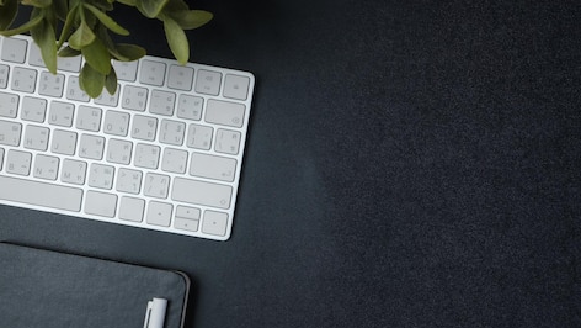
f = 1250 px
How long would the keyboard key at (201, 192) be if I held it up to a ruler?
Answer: 1.6 inches
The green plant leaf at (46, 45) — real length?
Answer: 1.2 inches
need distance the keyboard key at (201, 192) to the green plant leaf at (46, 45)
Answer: 6.2 inches
